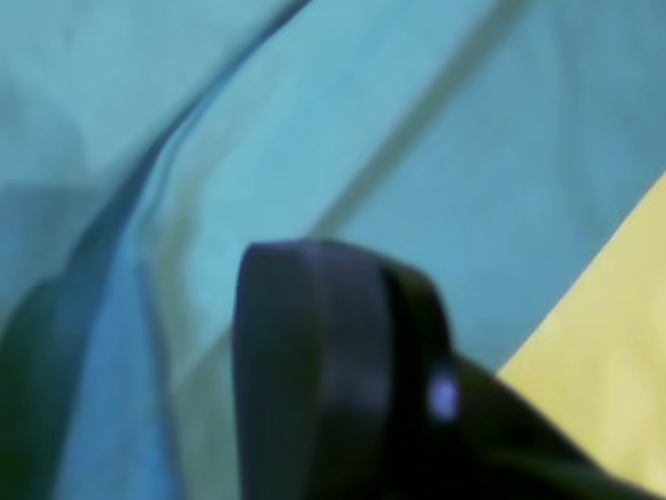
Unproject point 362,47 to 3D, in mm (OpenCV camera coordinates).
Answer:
(4, -40, 197)

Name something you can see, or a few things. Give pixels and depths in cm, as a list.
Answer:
- T-shirt (78, 305): 15.2 cm

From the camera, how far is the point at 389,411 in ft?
0.289

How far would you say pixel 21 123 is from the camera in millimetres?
143

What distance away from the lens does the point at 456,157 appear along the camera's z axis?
22.4cm

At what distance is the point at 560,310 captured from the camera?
0.846 ft

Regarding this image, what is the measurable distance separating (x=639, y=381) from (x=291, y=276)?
207 mm

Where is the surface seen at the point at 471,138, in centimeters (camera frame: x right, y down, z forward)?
(2.9, -2.4, 22.7)

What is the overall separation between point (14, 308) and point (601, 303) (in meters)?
0.173

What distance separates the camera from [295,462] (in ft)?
0.294

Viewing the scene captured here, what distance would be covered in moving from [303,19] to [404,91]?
28 mm

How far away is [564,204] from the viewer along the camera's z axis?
25.0cm

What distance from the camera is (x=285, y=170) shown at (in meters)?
0.183

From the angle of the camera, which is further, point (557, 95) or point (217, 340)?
point (557, 95)

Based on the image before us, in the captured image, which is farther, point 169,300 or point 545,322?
point 545,322

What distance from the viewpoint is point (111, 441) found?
15.5 cm

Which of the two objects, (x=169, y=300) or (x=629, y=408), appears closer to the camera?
(x=169, y=300)
